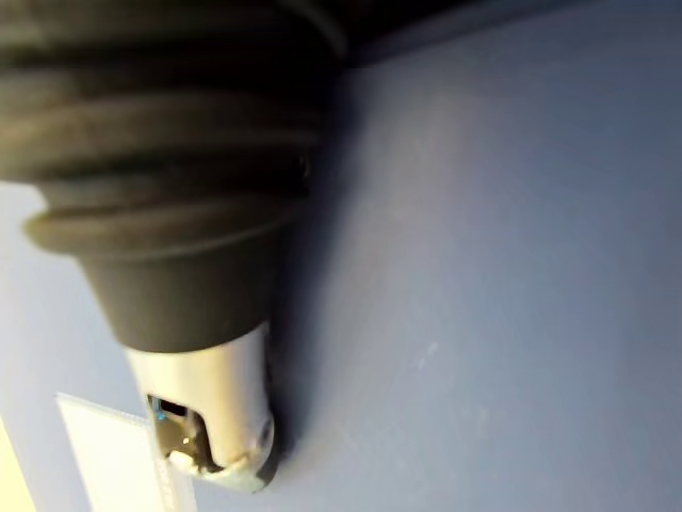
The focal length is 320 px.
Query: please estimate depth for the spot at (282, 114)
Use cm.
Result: Approximately 7.0 cm
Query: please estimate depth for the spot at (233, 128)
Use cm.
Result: Approximately 6.5 cm
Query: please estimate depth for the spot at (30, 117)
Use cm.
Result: Approximately 6.2 cm
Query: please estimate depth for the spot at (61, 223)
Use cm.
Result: Approximately 7.2 cm
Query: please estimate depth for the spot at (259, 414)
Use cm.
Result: Approximately 10.4 cm
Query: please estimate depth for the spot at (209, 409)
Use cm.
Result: Approximately 9.3 cm
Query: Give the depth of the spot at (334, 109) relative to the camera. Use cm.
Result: Approximately 10.6 cm
